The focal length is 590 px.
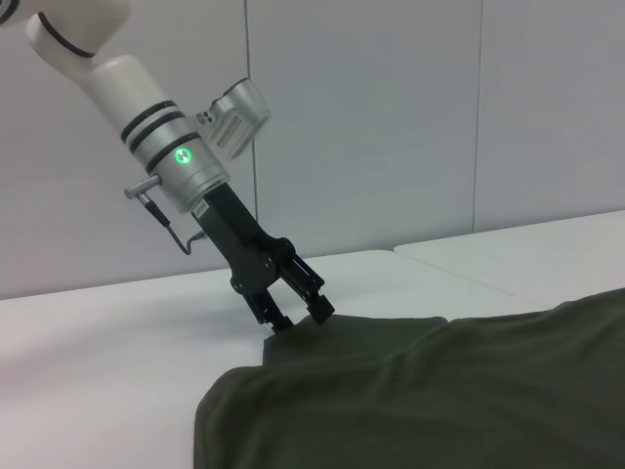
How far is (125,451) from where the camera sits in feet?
1.30

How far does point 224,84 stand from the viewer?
801 millimetres

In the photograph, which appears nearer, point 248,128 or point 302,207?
point 248,128

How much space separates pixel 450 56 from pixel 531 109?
0.19m

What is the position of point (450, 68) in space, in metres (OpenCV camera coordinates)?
(0.210, -0.266, 0.944)

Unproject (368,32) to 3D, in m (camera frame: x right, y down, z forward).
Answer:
(0.074, -0.299, 0.872)

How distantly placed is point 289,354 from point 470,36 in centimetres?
65.1

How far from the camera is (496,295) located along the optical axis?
0.69 meters

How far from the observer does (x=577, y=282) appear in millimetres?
727

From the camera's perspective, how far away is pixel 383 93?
903 mm

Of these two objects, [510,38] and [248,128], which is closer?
[248,128]

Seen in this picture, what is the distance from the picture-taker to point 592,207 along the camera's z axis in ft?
3.73

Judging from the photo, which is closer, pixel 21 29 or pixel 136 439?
pixel 136 439

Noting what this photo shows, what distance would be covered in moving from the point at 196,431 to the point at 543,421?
0.760 ft

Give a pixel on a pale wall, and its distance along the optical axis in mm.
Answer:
(391, 117), 917 mm

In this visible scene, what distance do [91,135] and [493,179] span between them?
65.2 cm

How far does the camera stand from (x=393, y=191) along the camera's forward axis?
37.25 inches

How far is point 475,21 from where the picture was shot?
94.3 centimetres
